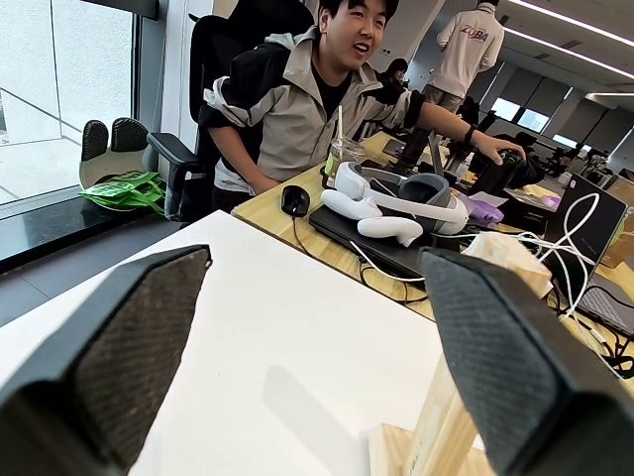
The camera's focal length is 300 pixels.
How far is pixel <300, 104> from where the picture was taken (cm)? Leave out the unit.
85
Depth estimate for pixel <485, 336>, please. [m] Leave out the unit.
0.06
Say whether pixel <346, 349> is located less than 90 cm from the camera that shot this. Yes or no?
yes
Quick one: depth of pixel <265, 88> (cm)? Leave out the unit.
83
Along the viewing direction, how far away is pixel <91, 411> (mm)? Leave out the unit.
51
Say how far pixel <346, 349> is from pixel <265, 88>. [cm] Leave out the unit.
75
